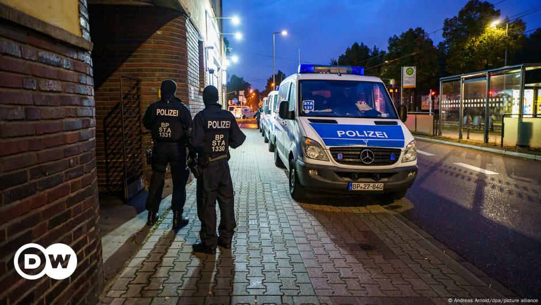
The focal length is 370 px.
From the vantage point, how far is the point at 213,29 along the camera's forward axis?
48.8 feet

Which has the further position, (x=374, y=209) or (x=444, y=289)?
(x=374, y=209)

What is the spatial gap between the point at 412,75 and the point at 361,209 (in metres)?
19.0

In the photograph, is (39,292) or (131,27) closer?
(39,292)

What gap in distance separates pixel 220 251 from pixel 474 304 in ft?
8.59

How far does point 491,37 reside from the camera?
84.0 ft

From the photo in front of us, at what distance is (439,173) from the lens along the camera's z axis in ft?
30.9

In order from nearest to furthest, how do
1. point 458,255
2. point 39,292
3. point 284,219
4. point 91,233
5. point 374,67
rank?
point 39,292 → point 91,233 → point 458,255 → point 284,219 → point 374,67

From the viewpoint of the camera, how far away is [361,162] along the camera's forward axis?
5828 mm

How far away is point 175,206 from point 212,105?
161cm

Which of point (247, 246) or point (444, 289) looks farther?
point (247, 246)

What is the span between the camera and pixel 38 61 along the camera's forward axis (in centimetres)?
236

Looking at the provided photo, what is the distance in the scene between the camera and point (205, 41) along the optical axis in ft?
38.4

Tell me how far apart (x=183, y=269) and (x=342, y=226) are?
2446 millimetres

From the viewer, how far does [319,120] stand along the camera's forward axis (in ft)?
21.1

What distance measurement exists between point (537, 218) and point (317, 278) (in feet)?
13.3

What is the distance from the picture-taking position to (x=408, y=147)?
6043mm

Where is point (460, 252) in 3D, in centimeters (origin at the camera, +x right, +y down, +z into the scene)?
(226, 119, 443)

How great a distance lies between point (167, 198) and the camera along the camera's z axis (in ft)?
21.8

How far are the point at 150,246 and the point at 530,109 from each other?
18.6 metres

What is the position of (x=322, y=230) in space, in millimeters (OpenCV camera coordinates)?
(709, 1069, 5125)

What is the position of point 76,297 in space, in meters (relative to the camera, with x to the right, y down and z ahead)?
(-1.48, 1.11, 2.85)

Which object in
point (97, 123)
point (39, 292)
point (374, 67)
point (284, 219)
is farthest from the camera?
point (374, 67)
